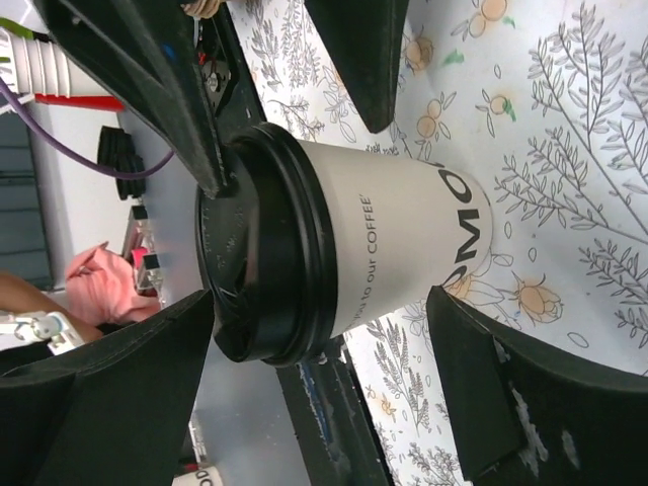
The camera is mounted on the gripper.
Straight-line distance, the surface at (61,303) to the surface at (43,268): 147 centimetres.
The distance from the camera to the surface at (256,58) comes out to 35 centimetres.
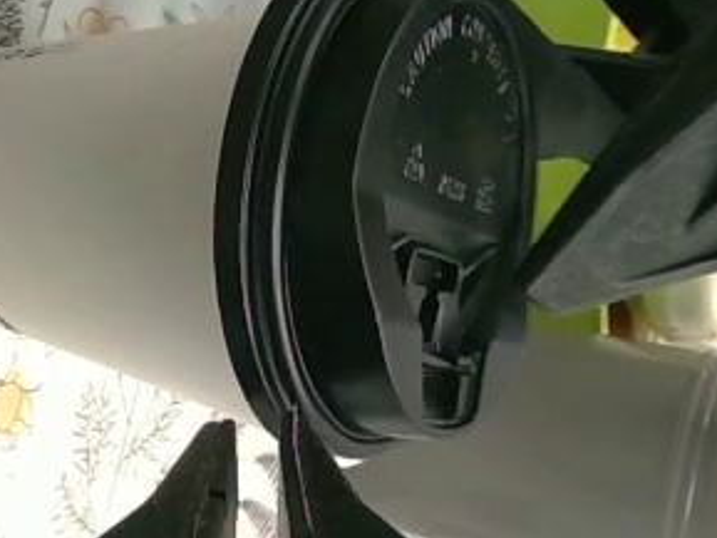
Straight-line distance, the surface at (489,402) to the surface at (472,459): 21 centimetres.
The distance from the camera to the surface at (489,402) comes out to 19 centimetres.
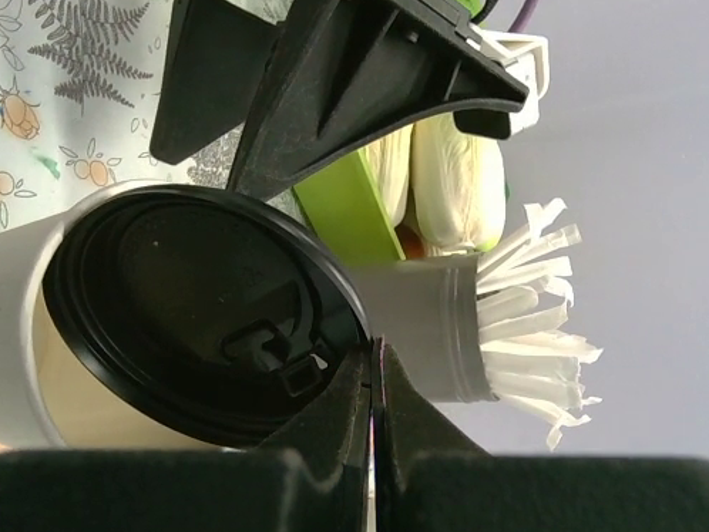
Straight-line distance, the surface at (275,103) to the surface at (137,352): 9 centimetres.
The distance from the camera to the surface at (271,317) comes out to 16 centimetres.
